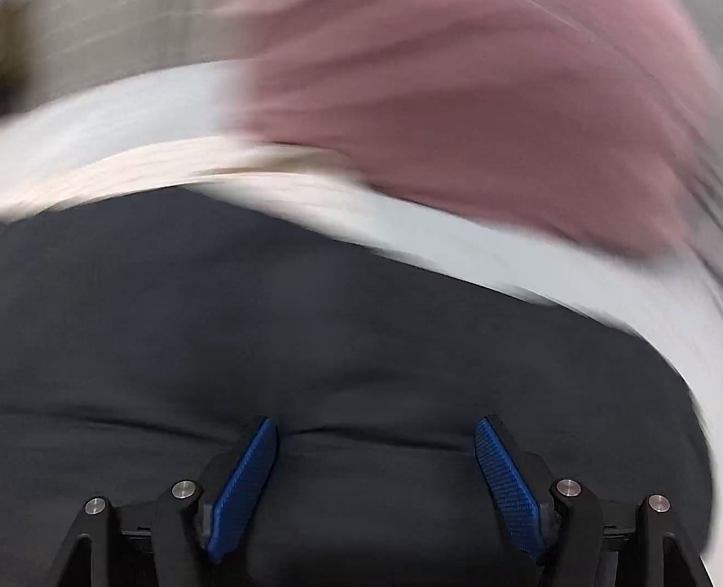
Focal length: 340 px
The distance from the camera to the spot at pixel (595,477) comes out to 3.9 inches.
The straight-line distance between the spot at pixel (377,106) and the spot at pixel (174,357) is 8.8 inches.
Between the spot at pixel (579,125) and the spot at pixel (291,527), the one closer to the camera is the spot at pixel (291,527).
In this image, the spot at pixel (252,95) is behind the spot at pixel (187,472) by roughly 7.3 inches.
Straight-line distance, the spot at pixel (187,472) to the spot at pixel (579,125): 12.6 inches.
